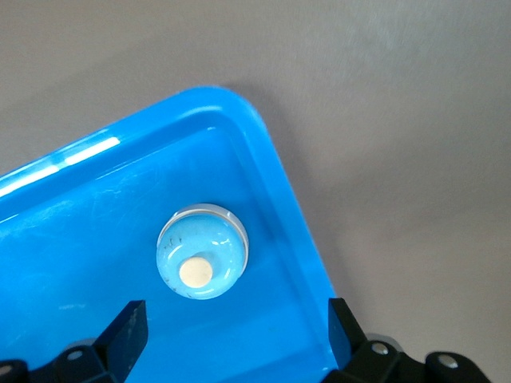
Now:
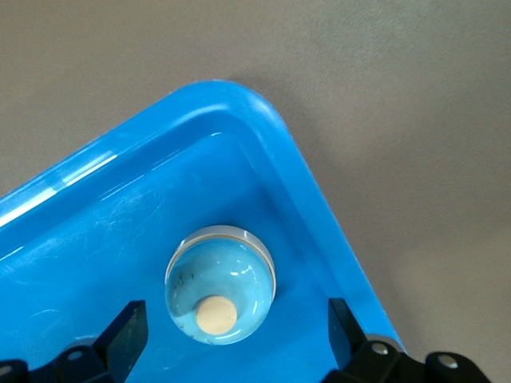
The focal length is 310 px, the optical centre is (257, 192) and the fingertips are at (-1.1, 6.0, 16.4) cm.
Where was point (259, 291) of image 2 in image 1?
[233, 259]
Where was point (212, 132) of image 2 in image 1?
[208, 127]
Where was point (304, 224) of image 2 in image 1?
[274, 209]
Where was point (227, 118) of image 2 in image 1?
[221, 117]
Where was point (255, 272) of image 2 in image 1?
[232, 244]
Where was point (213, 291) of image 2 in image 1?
[195, 253]
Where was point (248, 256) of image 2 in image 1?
[228, 231]
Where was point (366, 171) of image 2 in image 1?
[331, 172]
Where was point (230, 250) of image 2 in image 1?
[213, 224]
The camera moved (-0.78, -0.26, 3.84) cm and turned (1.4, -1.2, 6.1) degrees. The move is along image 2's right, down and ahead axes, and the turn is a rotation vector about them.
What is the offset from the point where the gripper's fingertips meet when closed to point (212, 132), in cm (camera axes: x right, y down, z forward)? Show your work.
In image 1: (208, 127)
Lens distortion: small
Corrected for the turn = (208, 127) rotated by (-1.4, 1.2, -6.1) degrees = (209, 140)
Disparity in y = 140 - 132 = 8 px, too small to triangulate
Depth by eye ≈ 16.6 cm
Right of the camera = (x - centre x) * depth / focal length = (212 - 257) * 16.6 / 310 = -2.4 cm
Down from the camera = (y - centre y) * depth / focal length = (132 - 192) * 16.6 / 310 = -3.2 cm
From the fingertips = (right, down, depth) - fingertips = (-2.4, -3.2, 16.6) - (-1.1, 6.0, 16.4) = (-1.3, -9.2, 0.2) cm
Between the fingers? no
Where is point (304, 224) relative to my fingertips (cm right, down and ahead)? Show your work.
In image 1: (274, 209)
Lens distortion: small
Corrected for the turn = (274, 209) rotated by (-1.4, 1.2, -6.1) degrees = (283, 214)
Disparity in x = 283 - 304 = -21 px
Pixels from centre = 283 - 257 = 26 px
Depth = (focal length * move right - pixels from centre * move ahead) / disparity = (310 * (-0.78) - 26 * 3.84) / (-21) = (-241.8 - 99.84) / (-21) = -341.64 / (-21) = 16.3 cm
Right of the camera = (x - centre x) * depth / focal length = (304 - 257) * 16.3 / 310 = 2.5 cm
Down from the camera = (y - centre y) * depth / focal length = (224 - 192) * 16.3 / 310 = 1.7 cm
From the fingertips = (right, down, depth) - fingertips = (2.5, 1.7, 16.3) - (-1.1, 6.0, 16.4) = (3.6, -4.3, -0.1) cm
Between the fingers? no
